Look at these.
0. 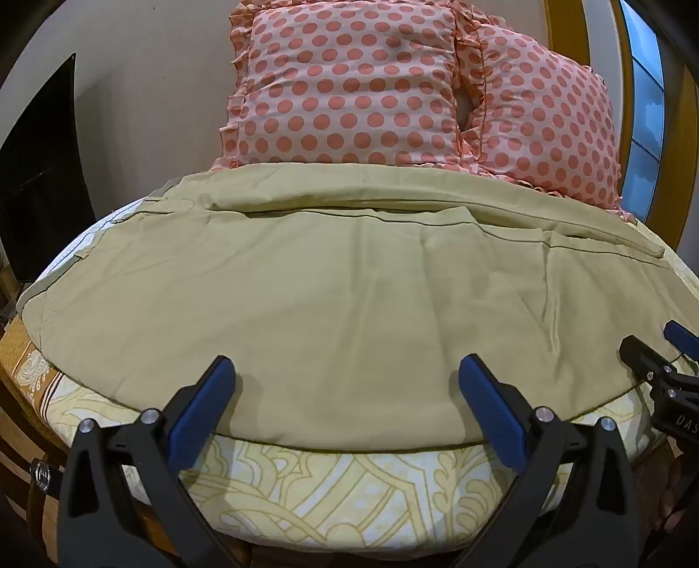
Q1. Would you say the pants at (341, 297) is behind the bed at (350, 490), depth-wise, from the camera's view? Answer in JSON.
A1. {"answer": true}

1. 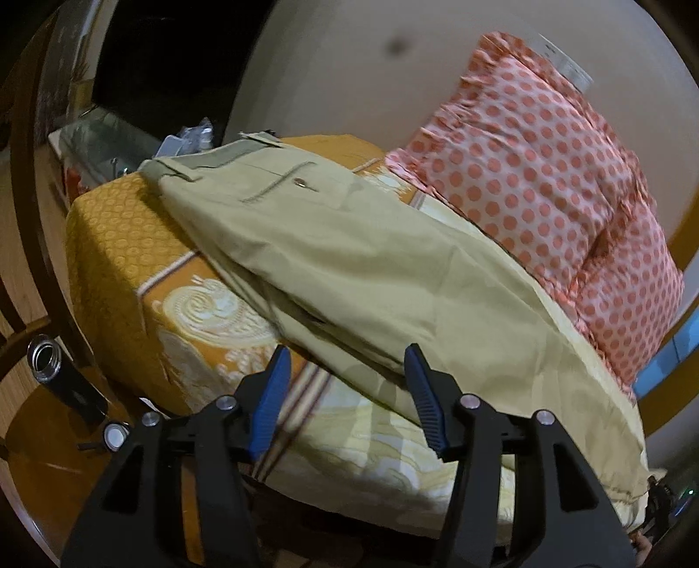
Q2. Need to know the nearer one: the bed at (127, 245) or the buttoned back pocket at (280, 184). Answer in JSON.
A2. {"answer": "bed"}

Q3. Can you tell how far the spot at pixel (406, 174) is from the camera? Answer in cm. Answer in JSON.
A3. {"answer_cm": 43.5}

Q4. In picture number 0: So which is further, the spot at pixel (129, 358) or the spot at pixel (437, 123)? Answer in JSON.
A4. {"answer": "spot at pixel (437, 123)"}

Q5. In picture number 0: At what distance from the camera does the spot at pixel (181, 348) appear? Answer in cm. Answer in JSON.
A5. {"answer_cm": 11.7}

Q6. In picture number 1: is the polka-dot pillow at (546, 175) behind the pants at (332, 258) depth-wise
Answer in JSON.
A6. {"answer": true}

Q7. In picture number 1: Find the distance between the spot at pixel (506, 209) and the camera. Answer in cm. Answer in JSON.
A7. {"answer_cm": 39.0}

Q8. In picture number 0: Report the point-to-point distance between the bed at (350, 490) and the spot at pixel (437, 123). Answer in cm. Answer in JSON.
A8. {"answer_cm": 45.8}

